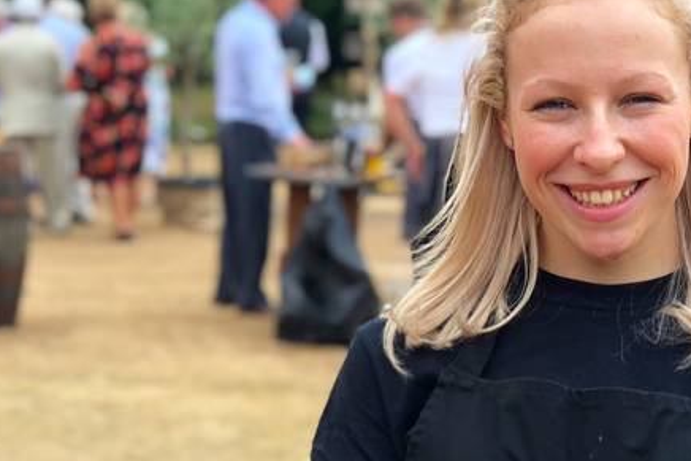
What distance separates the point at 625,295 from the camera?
238cm

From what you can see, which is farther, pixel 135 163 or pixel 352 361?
pixel 135 163

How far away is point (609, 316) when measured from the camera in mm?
2373

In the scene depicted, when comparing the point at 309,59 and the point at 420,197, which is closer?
the point at 420,197

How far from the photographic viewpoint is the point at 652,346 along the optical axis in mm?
2332

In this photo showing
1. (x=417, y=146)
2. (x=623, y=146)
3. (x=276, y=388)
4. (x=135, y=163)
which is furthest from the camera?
(x=135, y=163)

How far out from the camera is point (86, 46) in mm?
17651

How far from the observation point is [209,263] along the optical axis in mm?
15986

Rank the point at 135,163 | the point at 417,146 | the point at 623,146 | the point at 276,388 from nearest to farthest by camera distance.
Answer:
the point at 623,146, the point at 276,388, the point at 417,146, the point at 135,163

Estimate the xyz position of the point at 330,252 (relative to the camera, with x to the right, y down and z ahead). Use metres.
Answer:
(-0.08, 0.11, 11.60)

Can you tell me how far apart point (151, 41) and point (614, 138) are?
53.2ft

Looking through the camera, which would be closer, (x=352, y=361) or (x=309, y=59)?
(x=352, y=361)

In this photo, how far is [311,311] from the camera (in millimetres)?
11576

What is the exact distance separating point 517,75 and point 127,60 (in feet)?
50.0

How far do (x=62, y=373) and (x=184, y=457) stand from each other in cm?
223

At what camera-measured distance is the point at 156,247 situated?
17.2 m

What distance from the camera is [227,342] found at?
11.7 m

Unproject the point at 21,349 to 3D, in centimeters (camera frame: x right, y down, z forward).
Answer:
(-162, 60, 1134)

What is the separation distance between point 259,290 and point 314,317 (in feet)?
4.80

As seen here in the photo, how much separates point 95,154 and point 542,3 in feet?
49.7

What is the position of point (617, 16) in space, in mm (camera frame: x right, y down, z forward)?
(282, -222, 2313)

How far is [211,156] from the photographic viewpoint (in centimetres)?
3096

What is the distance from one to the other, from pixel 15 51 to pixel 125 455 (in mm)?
9750
